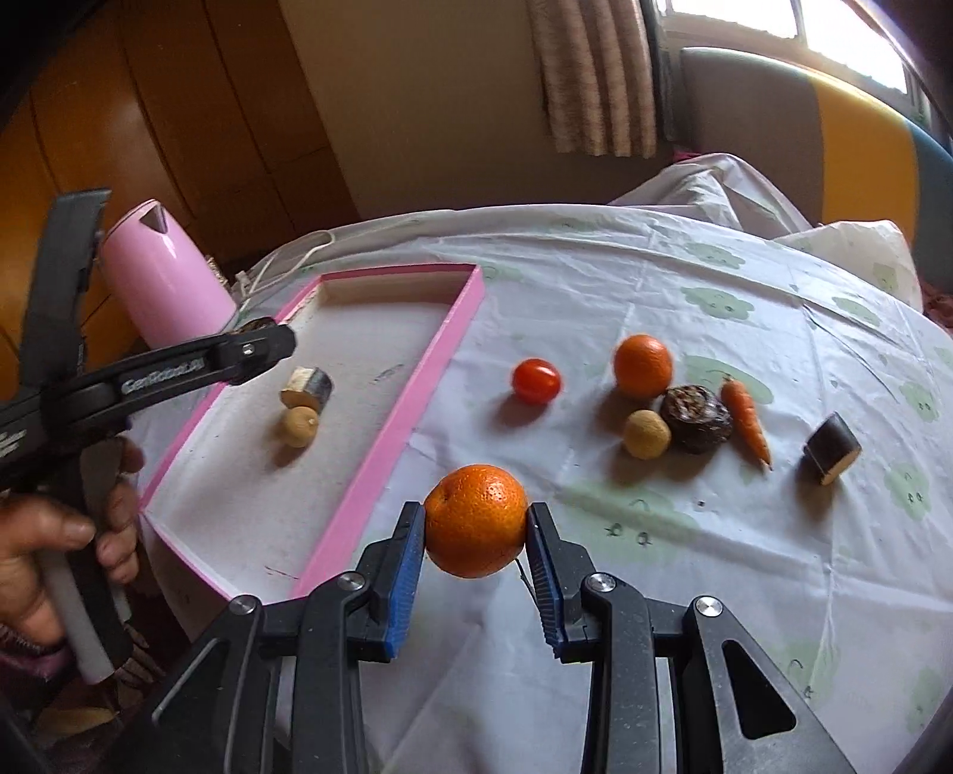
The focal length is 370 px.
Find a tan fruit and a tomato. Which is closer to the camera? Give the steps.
Tan fruit: pixel (647, 436), depth: about 16.7 cm
Tomato: pixel (537, 383), depth: about 20.8 cm
Depths: 16.7 < 20.8
Closer: tan fruit
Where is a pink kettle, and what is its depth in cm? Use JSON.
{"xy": [173, 296], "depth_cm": 32.6}
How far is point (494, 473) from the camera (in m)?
0.121
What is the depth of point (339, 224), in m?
1.495
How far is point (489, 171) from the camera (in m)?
1.138
